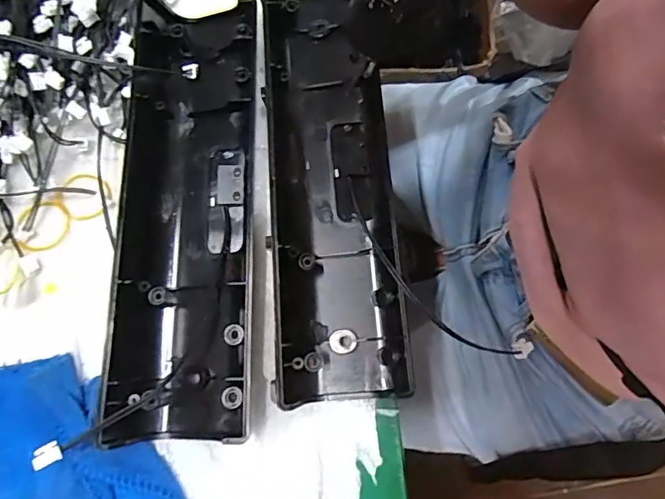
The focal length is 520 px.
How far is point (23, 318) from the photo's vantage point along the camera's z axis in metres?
0.291

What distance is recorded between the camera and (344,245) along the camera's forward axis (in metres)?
0.296

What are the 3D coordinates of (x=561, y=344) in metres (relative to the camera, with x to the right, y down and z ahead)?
(0.169, 0.067, 0.398)

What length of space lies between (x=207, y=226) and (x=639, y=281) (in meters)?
0.222

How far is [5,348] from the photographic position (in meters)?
0.286

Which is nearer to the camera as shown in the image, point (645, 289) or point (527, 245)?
point (645, 289)

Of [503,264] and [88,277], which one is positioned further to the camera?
[503,264]

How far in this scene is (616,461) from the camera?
395 millimetres

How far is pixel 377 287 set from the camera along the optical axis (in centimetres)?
28.9

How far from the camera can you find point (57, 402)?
27.6 centimetres

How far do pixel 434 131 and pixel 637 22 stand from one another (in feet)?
0.969

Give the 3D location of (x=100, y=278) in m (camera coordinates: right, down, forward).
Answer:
(-0.133, 0.015, 0.299)

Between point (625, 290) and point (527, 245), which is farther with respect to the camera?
point (527, 245)

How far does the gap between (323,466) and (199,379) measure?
0.077 m

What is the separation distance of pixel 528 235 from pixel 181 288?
0.246m

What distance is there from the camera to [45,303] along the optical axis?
0.294 m

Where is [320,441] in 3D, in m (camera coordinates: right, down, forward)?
(-0.007, 0.096, 0.281)

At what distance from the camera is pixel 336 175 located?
306mm

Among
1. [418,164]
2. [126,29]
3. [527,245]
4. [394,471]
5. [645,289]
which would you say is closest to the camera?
[645,289]

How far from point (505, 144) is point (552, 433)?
9.84 inches

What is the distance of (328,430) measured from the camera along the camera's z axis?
0.282 m

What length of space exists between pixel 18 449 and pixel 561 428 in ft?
1.318

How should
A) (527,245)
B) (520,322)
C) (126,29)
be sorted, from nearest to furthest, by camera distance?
(126,29) < (527,245) < (520,322)
